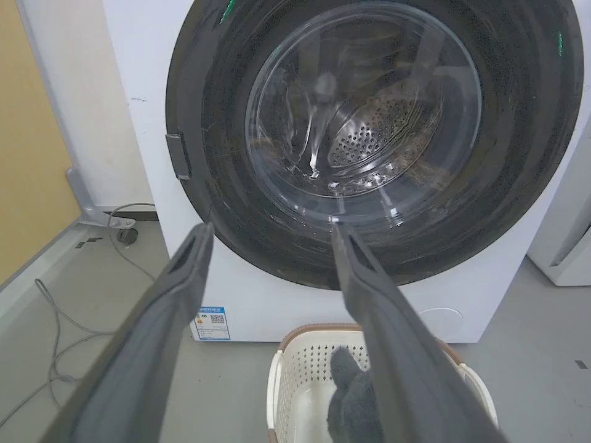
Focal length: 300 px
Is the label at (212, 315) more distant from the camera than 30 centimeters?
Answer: yes
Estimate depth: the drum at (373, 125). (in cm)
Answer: Measured from the camera, the drum at (373, 125) is 44.2 centimeters away.
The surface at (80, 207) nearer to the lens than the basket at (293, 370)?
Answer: no
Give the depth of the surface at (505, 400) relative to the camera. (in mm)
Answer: In this image, the depth of the surface at (505, 400) is roughly 578 millimeters.
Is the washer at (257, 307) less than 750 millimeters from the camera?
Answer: yes
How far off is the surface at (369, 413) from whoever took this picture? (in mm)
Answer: The camera is separated from the surface at (369, 413) by 379 millimeters.
